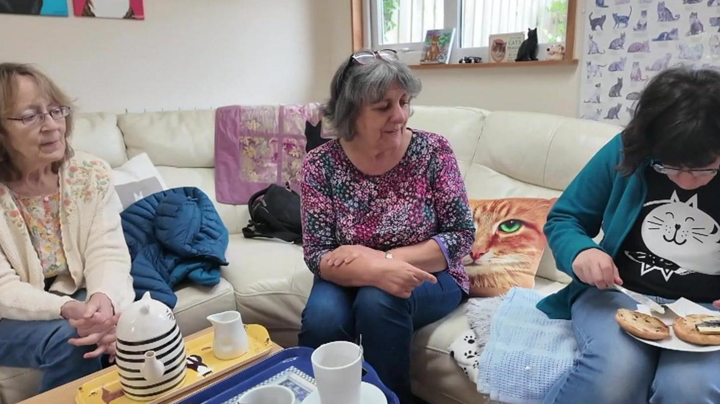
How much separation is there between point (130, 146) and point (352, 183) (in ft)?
4.29

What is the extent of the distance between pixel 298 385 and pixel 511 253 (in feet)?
2.86

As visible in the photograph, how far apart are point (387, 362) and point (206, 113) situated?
1.68 meters

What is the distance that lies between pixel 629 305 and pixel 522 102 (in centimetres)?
144

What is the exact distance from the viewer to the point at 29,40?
93.5 inches

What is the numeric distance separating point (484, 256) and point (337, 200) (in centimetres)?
51

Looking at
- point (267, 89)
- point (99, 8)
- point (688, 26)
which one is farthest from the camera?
point (267, 89)

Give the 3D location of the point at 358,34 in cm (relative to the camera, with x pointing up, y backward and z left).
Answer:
(97, -323, 0)

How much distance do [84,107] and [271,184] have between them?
93cm

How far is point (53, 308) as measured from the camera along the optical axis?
1.36 m

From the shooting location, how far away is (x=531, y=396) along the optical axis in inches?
45.4

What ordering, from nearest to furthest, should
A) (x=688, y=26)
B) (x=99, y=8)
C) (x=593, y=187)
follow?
1. (x=593, y=187)
2. (x=688, y=26)
3. (x=99, y=8)

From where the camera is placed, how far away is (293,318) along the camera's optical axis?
1.78 m

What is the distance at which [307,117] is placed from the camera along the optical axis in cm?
252

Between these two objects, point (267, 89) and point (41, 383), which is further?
point (267, 89)

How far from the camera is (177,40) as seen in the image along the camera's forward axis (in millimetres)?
2775

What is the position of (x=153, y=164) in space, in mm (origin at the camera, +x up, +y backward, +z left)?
(157, -2373, 870)

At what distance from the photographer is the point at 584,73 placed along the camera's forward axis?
2191 mm

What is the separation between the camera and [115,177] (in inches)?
81.7

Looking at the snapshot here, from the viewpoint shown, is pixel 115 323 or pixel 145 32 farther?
pixel 145 32

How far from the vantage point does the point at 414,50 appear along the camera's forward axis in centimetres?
302

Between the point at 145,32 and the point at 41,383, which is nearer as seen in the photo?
the point at 41,383

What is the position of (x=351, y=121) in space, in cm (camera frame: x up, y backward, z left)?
(21, -144, 2)
